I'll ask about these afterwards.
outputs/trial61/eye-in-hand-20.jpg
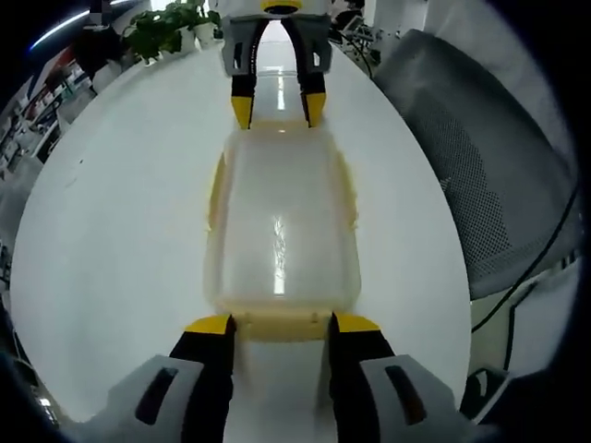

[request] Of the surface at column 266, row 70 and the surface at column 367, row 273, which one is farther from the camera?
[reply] the surface at column 266, row 70
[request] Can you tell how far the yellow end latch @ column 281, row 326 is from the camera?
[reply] approx. 0.109 metres
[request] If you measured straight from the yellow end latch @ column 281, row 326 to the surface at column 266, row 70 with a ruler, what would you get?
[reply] approx. 0.403 metres
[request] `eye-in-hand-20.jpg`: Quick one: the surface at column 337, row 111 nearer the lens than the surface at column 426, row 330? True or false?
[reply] false
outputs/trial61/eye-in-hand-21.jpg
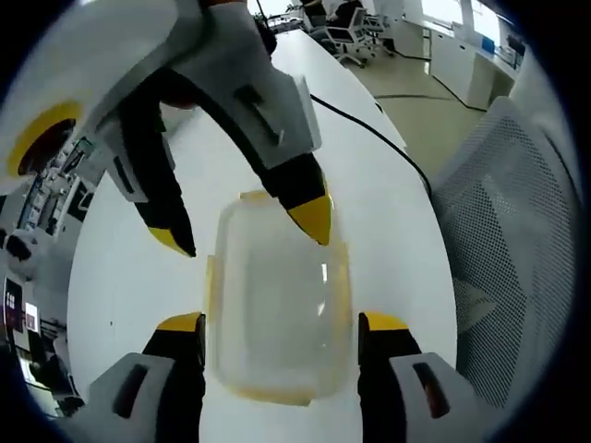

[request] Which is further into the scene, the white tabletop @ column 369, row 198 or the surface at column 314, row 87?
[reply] the surface at column 314, row 87
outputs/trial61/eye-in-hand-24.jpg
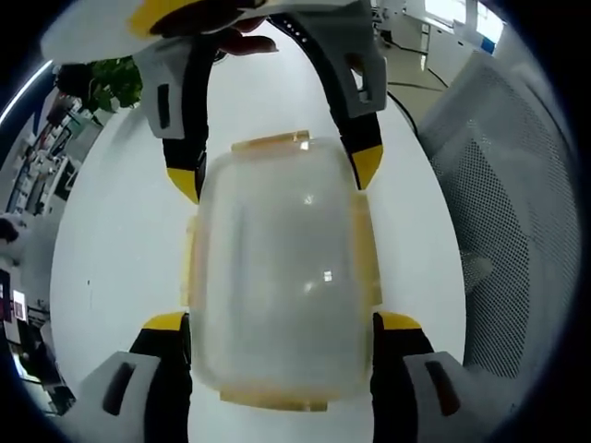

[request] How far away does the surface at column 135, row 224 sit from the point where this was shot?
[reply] approx. 0.246 metres
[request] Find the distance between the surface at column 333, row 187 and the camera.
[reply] approx. 0.148 metres
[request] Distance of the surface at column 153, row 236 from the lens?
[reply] approx. 0.226 metres
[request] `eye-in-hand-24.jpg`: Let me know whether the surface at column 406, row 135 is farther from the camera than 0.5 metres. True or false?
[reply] false
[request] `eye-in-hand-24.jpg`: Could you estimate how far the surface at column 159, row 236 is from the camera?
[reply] approx. 0.224 metres
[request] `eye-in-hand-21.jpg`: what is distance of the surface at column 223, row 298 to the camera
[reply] approx. 0.223 metres
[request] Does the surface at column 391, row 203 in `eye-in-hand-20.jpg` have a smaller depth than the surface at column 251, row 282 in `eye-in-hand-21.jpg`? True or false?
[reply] true
